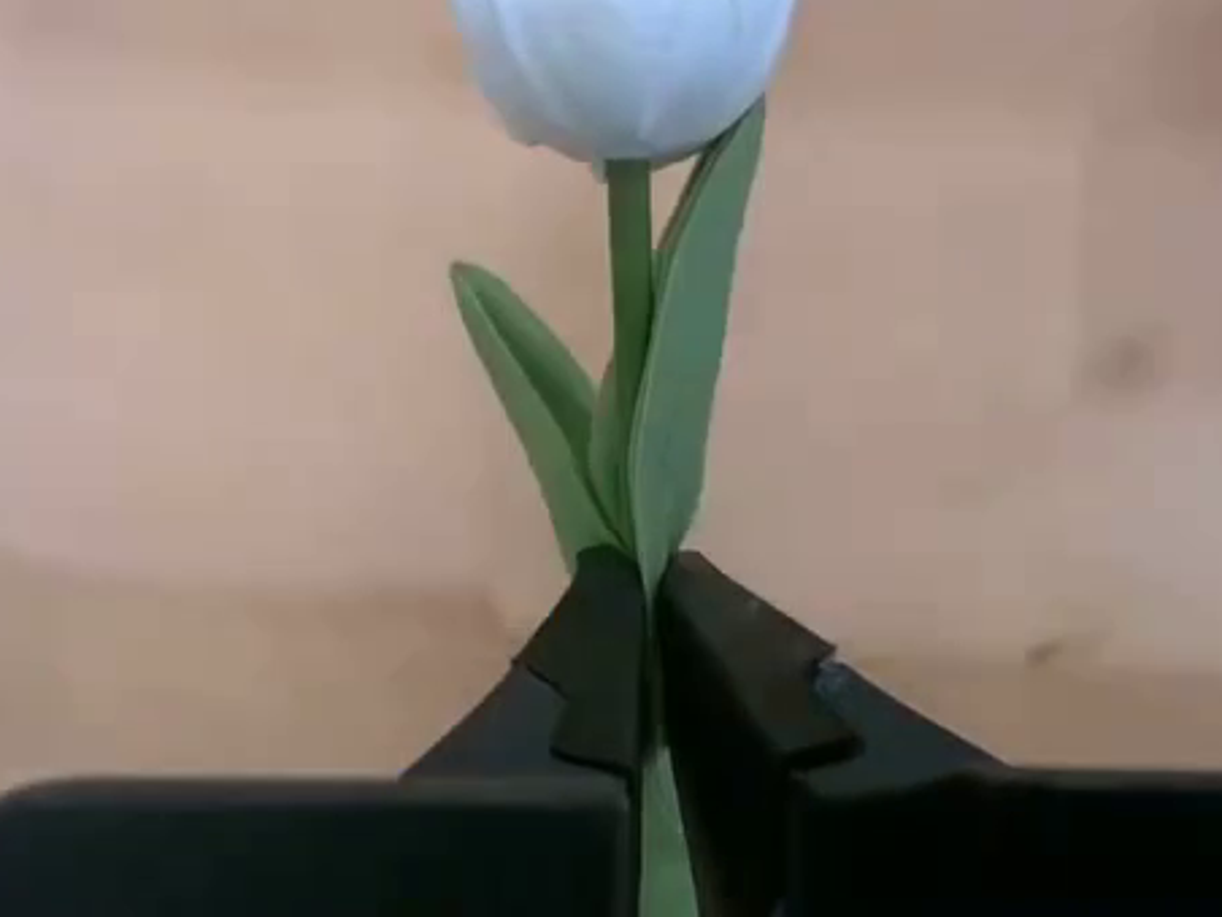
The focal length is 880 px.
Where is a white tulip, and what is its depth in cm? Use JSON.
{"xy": [625, 44], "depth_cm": 8.0}
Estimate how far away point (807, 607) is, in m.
0.162
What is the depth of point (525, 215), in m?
0.168
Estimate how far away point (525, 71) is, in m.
0.083
